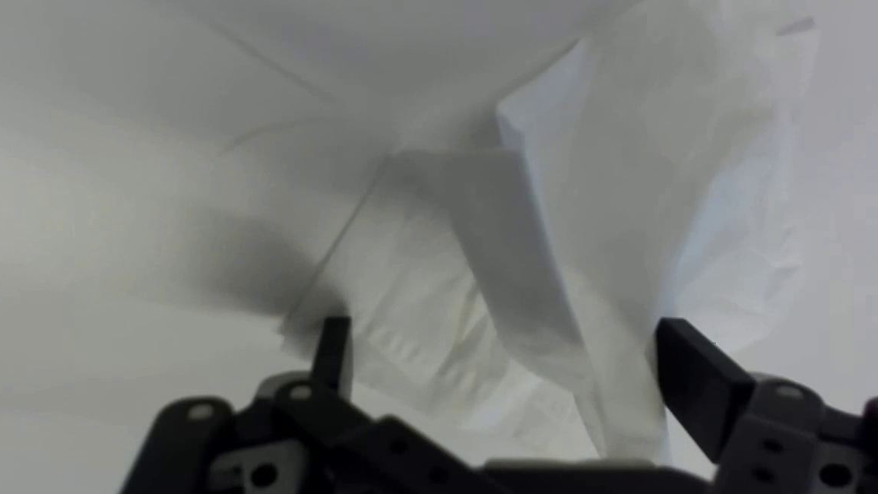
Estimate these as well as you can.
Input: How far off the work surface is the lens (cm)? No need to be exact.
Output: 13
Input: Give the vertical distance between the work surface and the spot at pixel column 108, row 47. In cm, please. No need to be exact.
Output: 0
